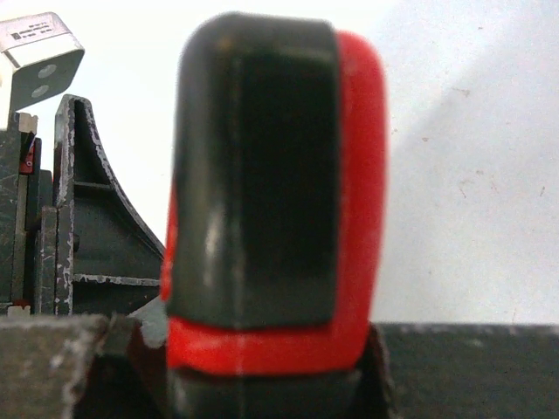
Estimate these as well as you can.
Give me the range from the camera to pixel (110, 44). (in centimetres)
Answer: About 41.9 cm
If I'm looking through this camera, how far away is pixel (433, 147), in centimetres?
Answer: About 36.0 cm
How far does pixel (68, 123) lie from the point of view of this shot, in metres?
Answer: About 0.142 m
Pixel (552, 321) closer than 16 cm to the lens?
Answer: No
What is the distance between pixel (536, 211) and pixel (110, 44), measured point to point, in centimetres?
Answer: About 46.4 cm
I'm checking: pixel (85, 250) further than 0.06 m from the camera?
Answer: Yes
